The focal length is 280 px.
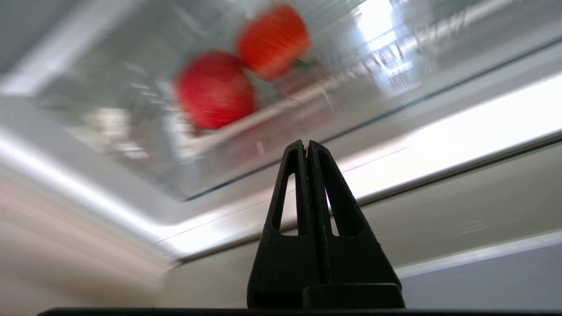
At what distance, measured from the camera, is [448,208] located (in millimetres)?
222

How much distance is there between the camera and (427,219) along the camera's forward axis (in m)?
0.22

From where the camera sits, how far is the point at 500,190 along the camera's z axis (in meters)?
0.21

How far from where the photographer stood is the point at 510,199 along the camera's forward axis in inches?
7.94

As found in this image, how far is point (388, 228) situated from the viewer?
0.22 m

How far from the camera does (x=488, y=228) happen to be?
0.652 feet

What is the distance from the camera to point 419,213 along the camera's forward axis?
0.751ft

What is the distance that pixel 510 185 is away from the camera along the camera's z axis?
0.675ft
